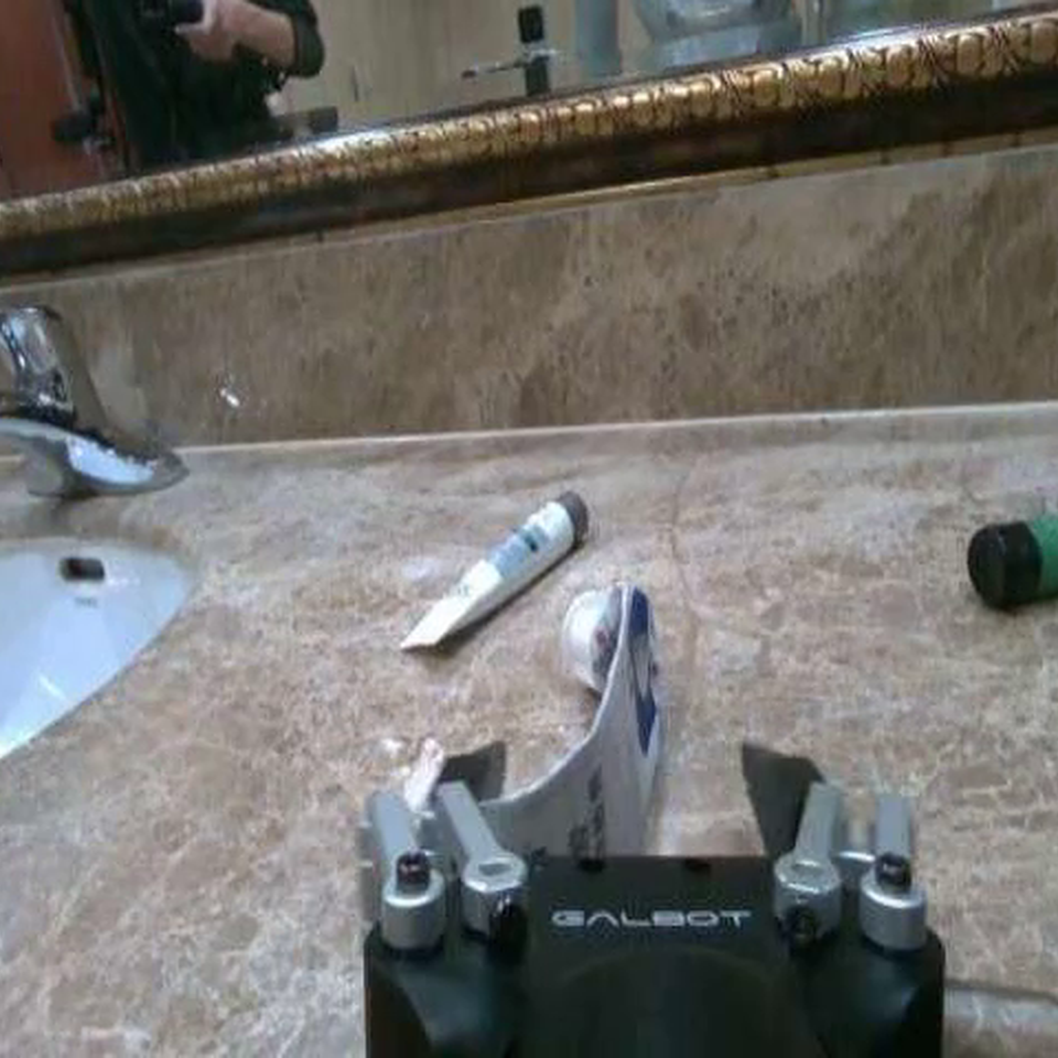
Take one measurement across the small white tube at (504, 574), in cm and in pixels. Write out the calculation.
True size ~ 10.9 cm
Edge pixels: (416, 650), (583, 506)
Size in the image = sqrt((583 - 416)**2 + (650 - 506)**2) = 221 px
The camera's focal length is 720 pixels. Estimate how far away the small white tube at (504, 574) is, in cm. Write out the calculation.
Depth = focal length * true size / size in the image = 720 * 10.9 / 221 = 35.5 cm
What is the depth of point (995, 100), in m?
0.430
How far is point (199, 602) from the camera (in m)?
0.406
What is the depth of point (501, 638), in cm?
33.5
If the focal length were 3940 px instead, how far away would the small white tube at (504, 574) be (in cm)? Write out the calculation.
Depth = focal length * true size / size in the image = 3940 * 10.9 / 221 = 194.3 cm
